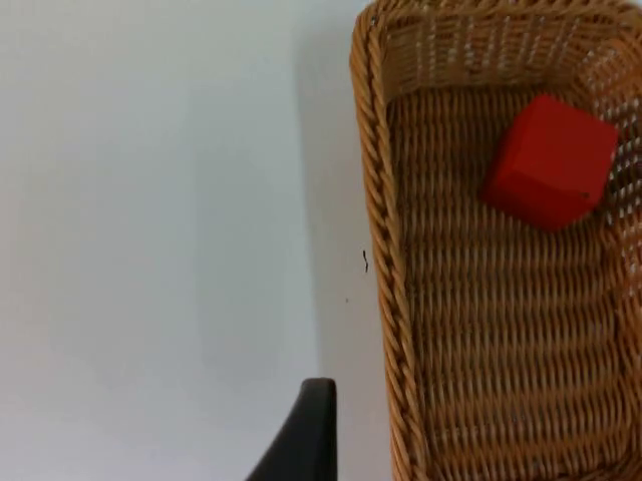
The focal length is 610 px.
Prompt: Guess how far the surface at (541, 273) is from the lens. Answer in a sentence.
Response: Relative to the camera, the surface at (541, 273) sits at a depth of 37.7 cm.

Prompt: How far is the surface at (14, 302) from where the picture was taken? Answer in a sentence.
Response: Measured from the camera, the surface at (14, 302) is 34.3 cm away.

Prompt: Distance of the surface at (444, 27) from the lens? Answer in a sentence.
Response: From the viewpoint of this photo, the surface at (444, 27) is 35.9 cm away.

